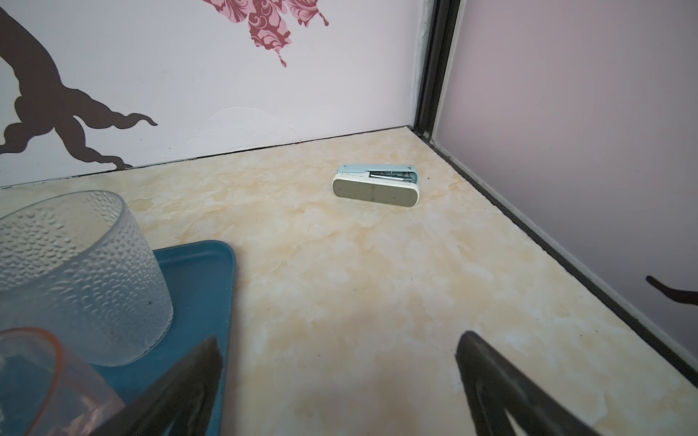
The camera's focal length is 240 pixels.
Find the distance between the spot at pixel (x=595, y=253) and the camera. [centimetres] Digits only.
26.4
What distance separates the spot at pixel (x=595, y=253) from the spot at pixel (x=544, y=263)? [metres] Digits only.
0.082
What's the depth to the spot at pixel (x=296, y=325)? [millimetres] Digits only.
201
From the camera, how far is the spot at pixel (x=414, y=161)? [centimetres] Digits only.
39.3
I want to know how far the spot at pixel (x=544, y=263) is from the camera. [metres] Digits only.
0.238
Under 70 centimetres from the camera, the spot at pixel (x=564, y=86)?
Yes
